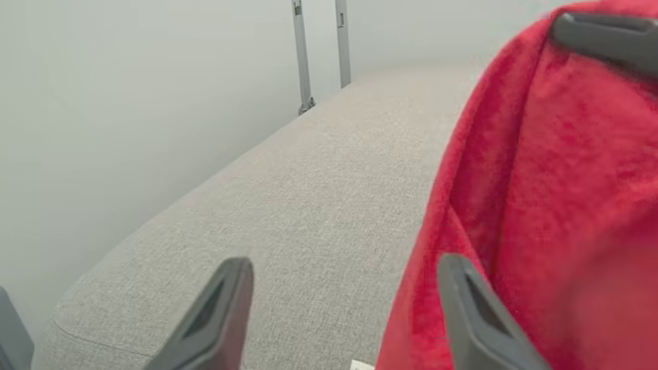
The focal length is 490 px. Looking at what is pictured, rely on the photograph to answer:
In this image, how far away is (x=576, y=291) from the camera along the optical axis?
154 millimetres

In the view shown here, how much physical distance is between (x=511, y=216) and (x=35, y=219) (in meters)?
0.72

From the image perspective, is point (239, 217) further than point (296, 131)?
No

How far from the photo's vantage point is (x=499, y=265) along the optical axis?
17.0 centimetres

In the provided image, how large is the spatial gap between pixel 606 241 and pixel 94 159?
799 millimetres

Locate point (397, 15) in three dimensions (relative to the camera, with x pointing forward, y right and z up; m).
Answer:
(1.320, 0.184, 0.445)

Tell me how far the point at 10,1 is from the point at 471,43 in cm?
99.8

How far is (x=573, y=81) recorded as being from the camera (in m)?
0.16

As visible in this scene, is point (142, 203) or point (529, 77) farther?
point (142, 203)

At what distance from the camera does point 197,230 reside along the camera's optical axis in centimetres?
46.4

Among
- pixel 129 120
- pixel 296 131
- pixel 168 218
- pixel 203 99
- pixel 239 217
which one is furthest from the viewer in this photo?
pixel 203 99

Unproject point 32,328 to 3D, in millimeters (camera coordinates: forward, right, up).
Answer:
(698, -424, -206)

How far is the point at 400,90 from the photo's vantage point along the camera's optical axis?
0.82 meters

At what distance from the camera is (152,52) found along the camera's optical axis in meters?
0.91

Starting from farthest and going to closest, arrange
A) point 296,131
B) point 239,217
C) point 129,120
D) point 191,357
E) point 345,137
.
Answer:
1. point 129,120
2. point 296,131
3. point 345,137
4. point 239,217
5. point 191,357

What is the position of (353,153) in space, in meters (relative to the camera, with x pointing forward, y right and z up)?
(0.572, 0.030, 0.036)

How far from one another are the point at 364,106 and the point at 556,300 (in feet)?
2.02

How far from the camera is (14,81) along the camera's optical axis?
0.67m

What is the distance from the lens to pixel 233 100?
1163 millimetres

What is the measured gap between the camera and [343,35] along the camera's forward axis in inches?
55.52

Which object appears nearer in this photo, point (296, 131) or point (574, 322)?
point (574, 322)

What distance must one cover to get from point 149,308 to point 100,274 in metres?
0.10

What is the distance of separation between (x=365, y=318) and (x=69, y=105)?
0.62 meters
